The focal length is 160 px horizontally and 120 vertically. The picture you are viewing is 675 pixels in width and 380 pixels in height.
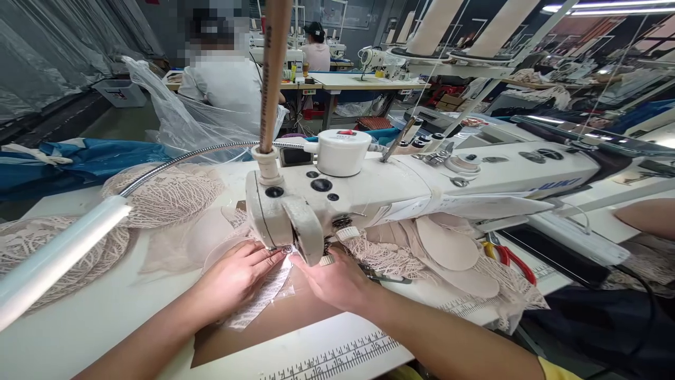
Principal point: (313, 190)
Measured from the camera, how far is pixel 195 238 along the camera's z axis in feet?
0.957

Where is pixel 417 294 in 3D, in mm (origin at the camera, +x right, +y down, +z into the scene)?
(163, 215, 256)

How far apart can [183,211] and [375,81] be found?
73.31 inches

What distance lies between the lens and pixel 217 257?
0.235 m

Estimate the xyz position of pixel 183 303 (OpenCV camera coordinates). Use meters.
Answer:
(-0.151, 0.174, 0.191)

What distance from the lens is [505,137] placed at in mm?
267

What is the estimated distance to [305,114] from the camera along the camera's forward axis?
227.3 centimetres

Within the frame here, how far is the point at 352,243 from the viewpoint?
0.269 meters

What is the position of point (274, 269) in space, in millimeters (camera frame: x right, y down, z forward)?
(-62, 166, 261)

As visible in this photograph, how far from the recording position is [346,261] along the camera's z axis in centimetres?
23.8

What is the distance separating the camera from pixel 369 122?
1.459 metres

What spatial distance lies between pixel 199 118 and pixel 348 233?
1.808 ft

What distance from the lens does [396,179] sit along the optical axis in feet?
0.477

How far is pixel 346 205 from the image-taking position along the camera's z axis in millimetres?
124

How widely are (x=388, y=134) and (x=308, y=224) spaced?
79.2cm

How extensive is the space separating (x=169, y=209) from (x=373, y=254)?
14.65 inches
